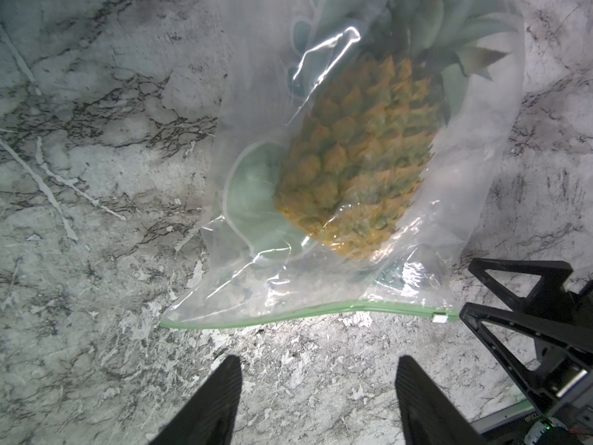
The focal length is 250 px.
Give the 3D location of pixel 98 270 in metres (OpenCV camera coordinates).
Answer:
(-0.166, 0.038, 0.220)

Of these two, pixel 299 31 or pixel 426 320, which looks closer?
pixel 299 31

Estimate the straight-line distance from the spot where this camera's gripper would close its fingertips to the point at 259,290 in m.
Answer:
0.152

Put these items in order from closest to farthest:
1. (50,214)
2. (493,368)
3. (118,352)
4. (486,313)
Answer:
(486,313) → (50,214) → (118,352) → (493,368)

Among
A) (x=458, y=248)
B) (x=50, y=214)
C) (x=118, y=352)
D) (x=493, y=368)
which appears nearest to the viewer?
(x=50, y=214)

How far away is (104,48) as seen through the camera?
0.649 ft

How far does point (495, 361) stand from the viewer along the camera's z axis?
29.1 centimetres

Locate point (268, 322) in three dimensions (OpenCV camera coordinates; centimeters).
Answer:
(-2.7, 9.2, 24.6)

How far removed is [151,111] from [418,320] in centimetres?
32.0

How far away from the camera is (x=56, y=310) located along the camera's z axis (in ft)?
0.724

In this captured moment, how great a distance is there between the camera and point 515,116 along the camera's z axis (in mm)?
249

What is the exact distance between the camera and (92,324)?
0.226 m

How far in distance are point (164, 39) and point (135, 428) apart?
1.061ft

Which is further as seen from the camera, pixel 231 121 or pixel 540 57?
pixel 540 57

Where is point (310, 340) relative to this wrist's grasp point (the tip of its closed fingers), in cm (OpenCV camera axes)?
(0.9, 6.3, 16.1)

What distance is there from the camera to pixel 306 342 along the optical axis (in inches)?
10.04

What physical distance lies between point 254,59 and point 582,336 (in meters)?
0.293

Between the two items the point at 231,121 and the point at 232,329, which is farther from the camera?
the point at 232,329

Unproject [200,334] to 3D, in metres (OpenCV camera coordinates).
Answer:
(-0.090, 0.099, 0.239)

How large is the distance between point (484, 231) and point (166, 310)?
335 millimetres

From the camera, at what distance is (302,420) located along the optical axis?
0.268 metres

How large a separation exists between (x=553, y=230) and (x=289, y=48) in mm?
353

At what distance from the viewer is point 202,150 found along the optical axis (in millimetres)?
217

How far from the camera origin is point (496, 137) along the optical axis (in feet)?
0.818

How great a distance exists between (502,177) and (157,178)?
344mm

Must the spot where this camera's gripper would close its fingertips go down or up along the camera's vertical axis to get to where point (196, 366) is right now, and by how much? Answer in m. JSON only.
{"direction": "down", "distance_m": 0.078}

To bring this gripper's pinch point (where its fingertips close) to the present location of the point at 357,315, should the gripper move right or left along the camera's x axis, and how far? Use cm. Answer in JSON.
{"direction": "right", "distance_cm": 5.9}
